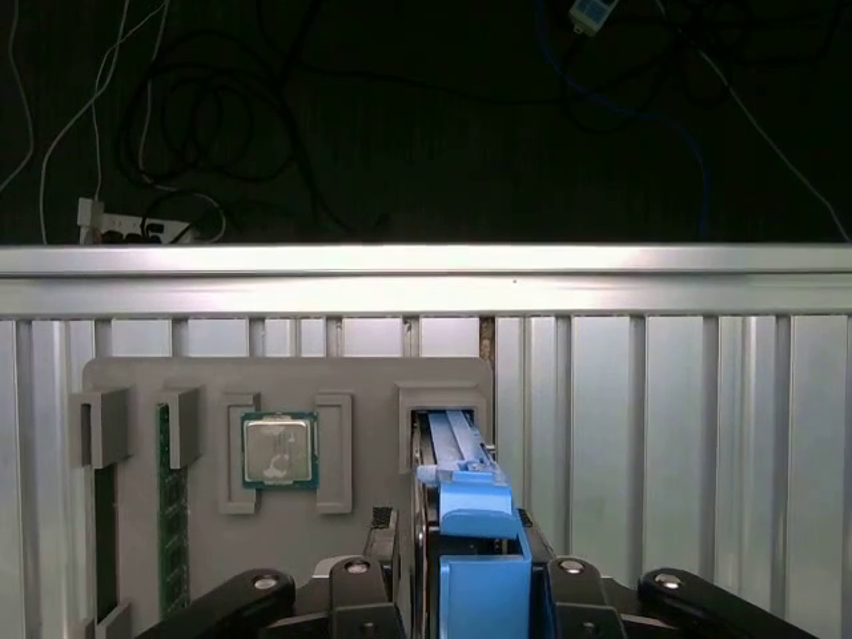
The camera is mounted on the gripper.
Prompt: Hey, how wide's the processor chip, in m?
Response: roughly 0.035 metres

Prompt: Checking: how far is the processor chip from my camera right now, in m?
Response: roughly 0.254 metres

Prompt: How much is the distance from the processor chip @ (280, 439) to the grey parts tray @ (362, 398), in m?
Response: roughly 0.044 metres

